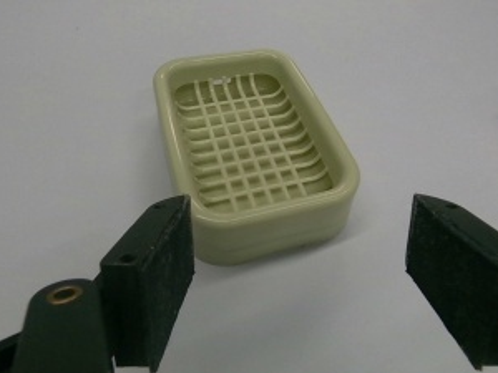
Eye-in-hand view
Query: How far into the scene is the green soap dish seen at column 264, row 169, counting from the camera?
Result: about 7.6 inches
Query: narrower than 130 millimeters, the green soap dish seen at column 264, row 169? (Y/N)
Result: Y
